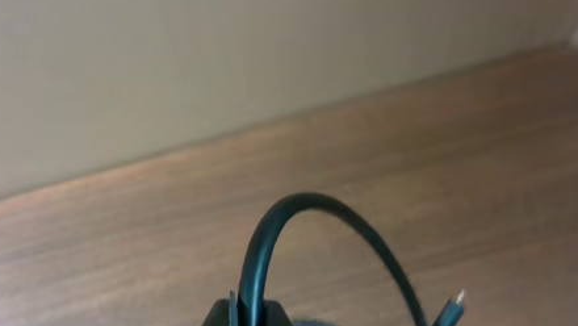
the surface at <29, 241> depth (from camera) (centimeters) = 44.8
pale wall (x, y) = <162, 36>
